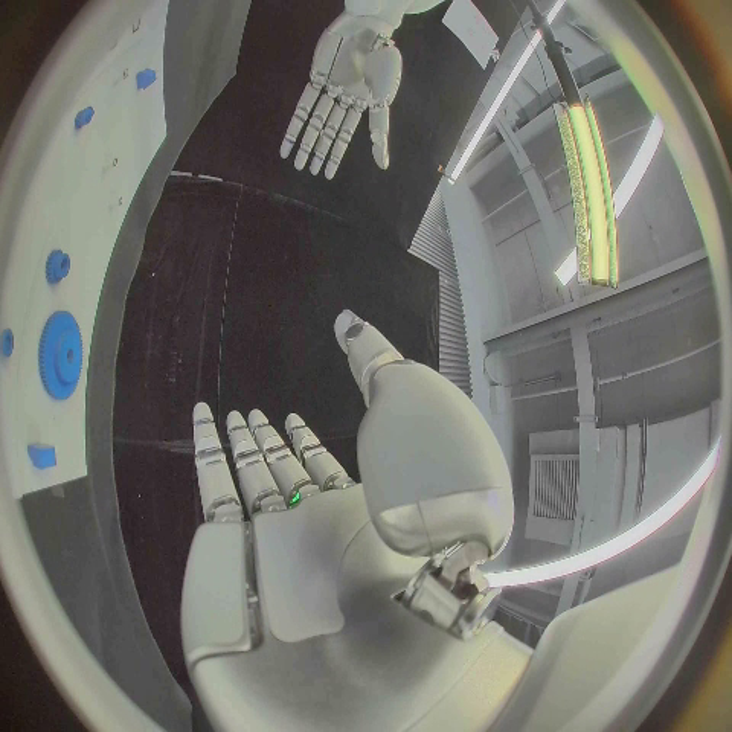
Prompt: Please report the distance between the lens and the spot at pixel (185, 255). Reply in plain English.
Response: I'd estimate 57 cm.

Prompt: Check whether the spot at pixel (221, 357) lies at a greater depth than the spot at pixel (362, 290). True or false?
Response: False.

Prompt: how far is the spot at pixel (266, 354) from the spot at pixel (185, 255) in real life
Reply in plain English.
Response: About 46 cm.

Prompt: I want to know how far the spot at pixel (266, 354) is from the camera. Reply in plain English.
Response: Around 73 cm.

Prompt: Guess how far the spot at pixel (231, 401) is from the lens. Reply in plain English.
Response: Looks like 67 cm.

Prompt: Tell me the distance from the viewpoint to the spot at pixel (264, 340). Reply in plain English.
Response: Looks like 73 cm.

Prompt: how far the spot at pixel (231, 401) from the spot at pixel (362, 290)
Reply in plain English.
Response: 67 cm or so.

